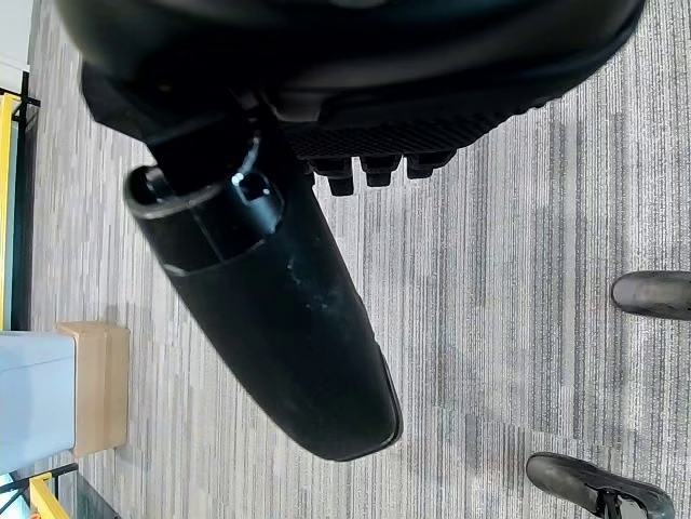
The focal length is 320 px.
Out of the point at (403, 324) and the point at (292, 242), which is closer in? From the camera's viewpoint, the closer of the point at (403, 324) and the point at (292, 242) is the point at (292, 242).
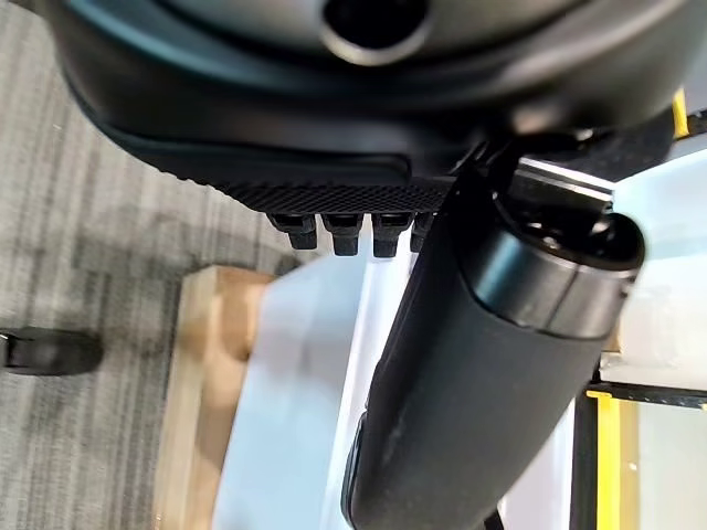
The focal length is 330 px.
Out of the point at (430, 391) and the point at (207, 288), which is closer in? From the camera's viewpoint, the closer of the point at (430, 391) and the point at (207, 288) is the point at (430, 391).
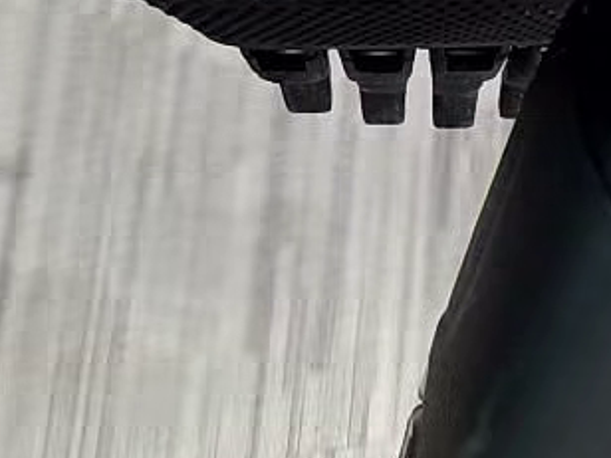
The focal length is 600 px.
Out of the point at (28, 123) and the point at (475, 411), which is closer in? From the camera's viewpoint, the closer of the point at (28, 123) and the point at (475, 411) is the point at (475, 411).
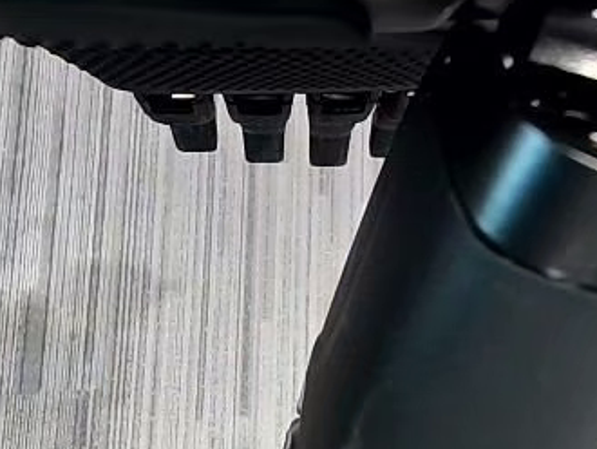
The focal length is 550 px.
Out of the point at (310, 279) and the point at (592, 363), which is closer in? From the camera's viewpoint, the closer of the point at (310, 279) and the point at (592, 363) is the point at (592, 363).
